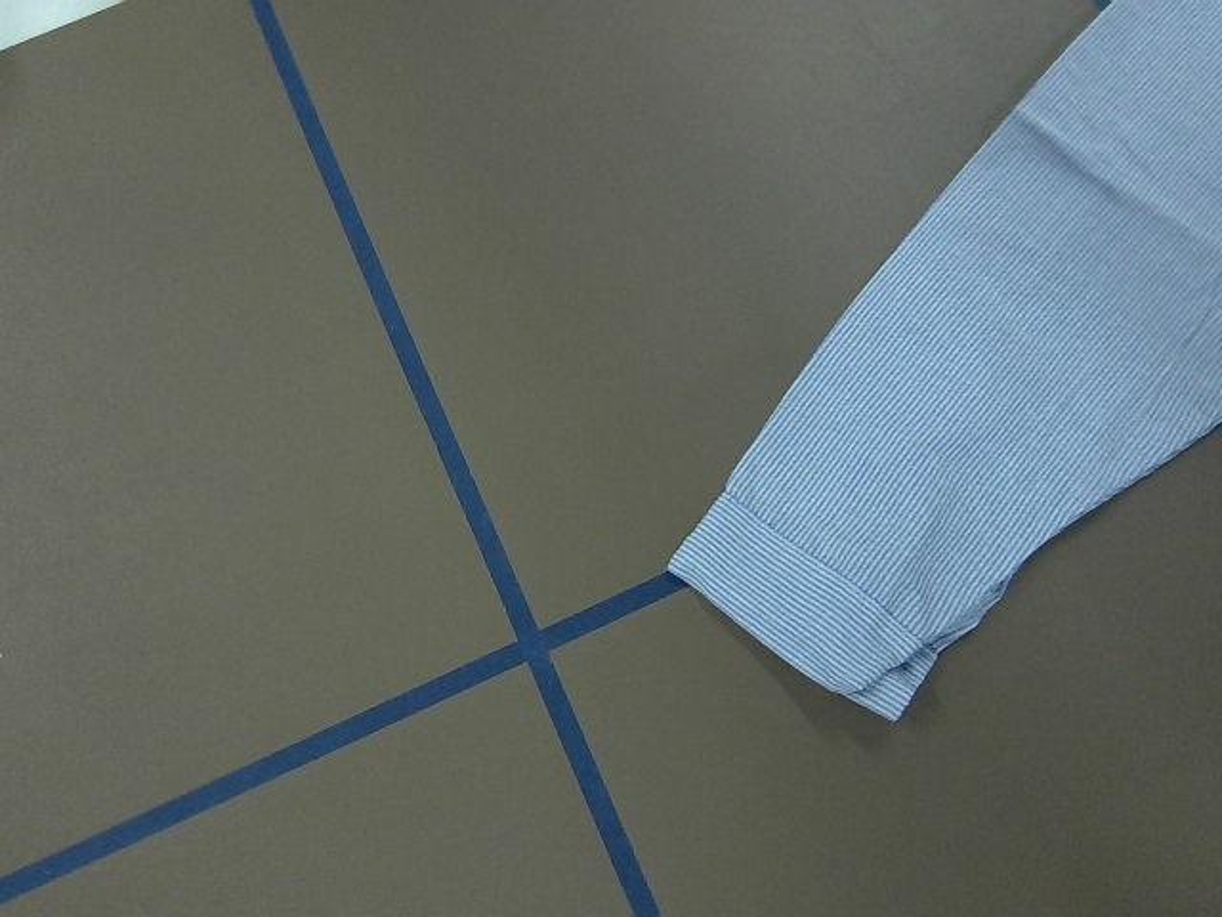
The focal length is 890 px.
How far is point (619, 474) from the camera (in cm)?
40.6
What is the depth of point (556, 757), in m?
0.38
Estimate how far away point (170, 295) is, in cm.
43.1
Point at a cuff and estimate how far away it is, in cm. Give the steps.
Position in the image: (812, 616)
Edges: (693, 531), (915, 690)
Apparent size = sqrt((915 - 693)^2 + (690 - 531)^2) = 273 px
Actual size ≈ 11.4 cm
Depth = focal length * actual size / apparent size = 890 * 11.4 / 273 = 37.2 cm
